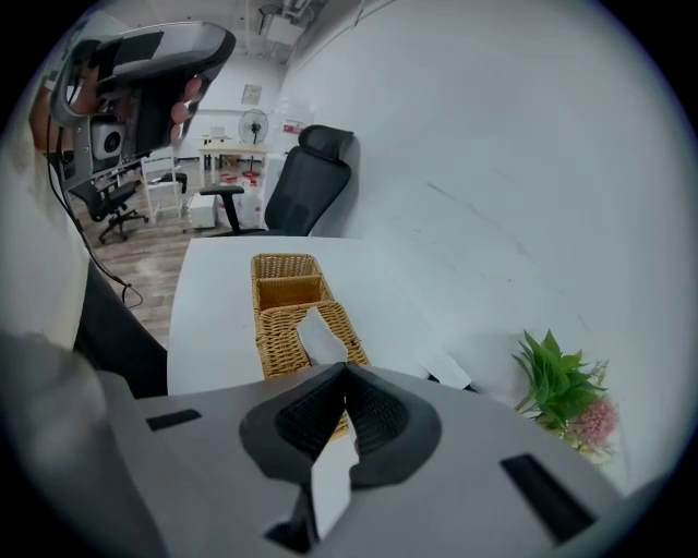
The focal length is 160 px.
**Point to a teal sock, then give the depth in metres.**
Can't see any teal sock

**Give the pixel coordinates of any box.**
(286,347)

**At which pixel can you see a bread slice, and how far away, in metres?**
Can't see any bread slice

